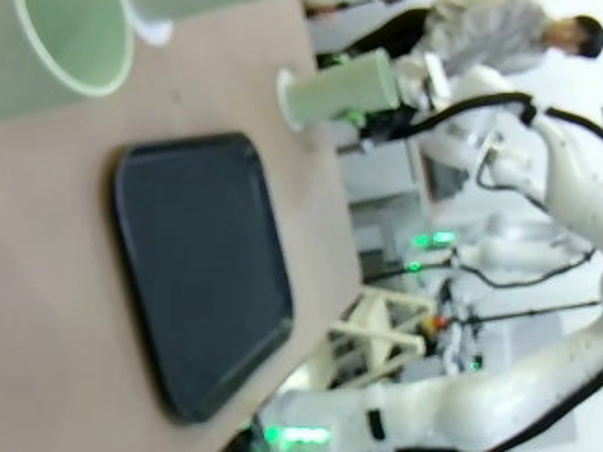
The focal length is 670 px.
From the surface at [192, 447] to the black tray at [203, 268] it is 18.7 centimeters.
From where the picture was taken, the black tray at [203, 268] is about 70.1 centimeters away.
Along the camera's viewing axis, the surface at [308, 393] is 117.4 centimeters out.
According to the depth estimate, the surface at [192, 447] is 61.8 centimeters from the camera.
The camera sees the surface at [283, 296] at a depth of 88.6 centimeters.
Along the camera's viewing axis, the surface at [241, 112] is 88.2 centimeters out.
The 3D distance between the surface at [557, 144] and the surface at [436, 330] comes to 179.2 centimeters.
